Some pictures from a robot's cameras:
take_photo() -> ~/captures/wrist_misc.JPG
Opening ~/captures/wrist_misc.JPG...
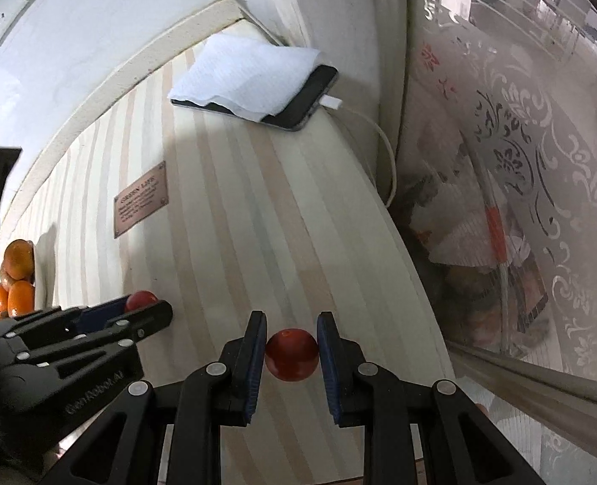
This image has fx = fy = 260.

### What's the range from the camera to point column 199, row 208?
7 inches

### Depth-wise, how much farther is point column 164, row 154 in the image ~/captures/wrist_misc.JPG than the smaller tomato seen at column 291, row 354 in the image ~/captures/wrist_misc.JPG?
4 inches

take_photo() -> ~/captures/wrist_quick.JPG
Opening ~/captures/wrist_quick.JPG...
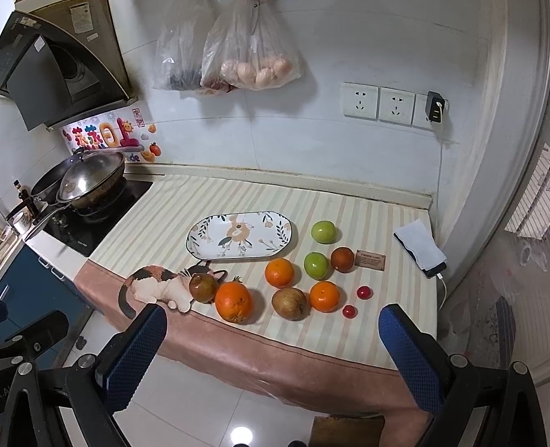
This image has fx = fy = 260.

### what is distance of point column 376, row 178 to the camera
27 inches

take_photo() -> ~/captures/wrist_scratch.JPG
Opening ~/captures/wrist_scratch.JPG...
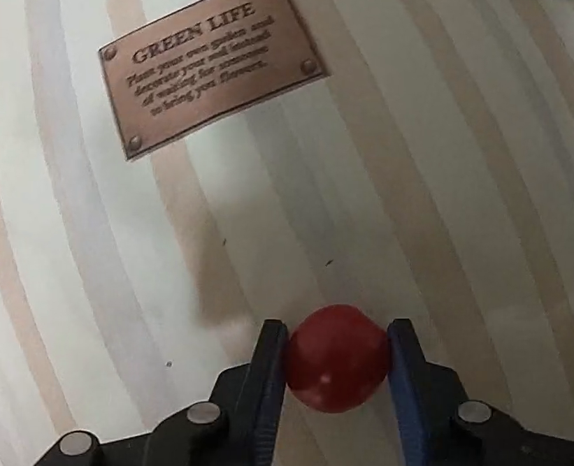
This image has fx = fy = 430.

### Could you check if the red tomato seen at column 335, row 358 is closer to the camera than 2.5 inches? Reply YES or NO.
NO

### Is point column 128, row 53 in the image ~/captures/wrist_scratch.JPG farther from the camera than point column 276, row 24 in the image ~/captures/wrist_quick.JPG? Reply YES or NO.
NO

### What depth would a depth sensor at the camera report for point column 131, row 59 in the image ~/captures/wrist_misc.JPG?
10 inches

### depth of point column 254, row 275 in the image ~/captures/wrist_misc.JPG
6 inches

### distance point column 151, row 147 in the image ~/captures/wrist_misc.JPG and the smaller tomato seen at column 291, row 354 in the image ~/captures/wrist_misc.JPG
9 inches

